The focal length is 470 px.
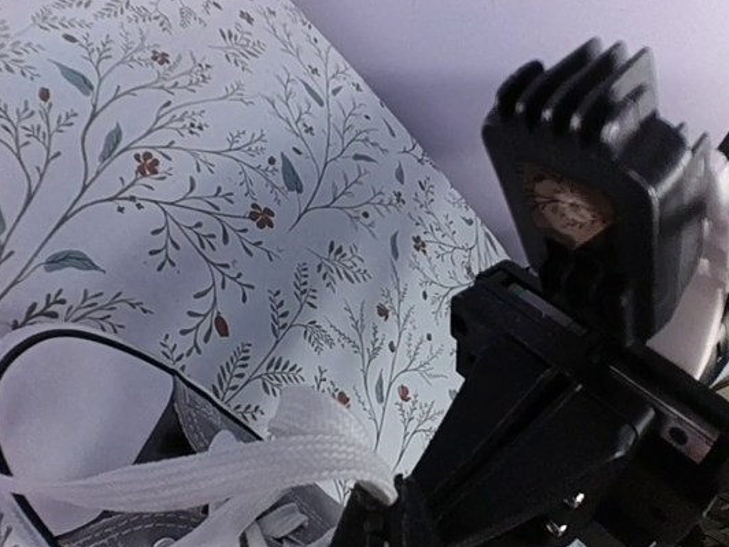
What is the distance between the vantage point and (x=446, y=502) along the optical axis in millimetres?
100

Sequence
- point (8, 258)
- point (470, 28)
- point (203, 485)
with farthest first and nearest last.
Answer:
point (470, 28), point (8, 258), point (203, 485)

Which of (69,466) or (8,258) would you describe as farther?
(8,258)

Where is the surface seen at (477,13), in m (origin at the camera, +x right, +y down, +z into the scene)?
(0.116, -0.271, 0.426)

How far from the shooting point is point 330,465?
8.9 cm

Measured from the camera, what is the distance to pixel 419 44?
0.461 m

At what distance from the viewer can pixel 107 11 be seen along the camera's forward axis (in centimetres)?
23.8

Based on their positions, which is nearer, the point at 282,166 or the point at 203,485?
the point at 203,485

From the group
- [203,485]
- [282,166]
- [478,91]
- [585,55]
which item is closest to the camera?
[585,55]

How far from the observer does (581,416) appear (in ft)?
0.326

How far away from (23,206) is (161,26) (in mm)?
177

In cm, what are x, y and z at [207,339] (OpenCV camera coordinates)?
(-7.3, 3.1, 20.9)

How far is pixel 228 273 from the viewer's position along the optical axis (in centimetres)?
23.5

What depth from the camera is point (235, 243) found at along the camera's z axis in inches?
9.73

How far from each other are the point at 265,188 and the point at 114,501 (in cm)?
21.5

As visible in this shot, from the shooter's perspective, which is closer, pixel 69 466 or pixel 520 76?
pixel 520 76

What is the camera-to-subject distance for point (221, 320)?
0.219m

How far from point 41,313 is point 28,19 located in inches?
6.82

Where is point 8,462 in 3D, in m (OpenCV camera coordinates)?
(-0.099, 0.052, 0.097)

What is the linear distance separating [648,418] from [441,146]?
1.533ft

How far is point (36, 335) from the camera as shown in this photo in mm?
118

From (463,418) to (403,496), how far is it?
34 millimetres

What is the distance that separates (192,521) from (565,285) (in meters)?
0.118
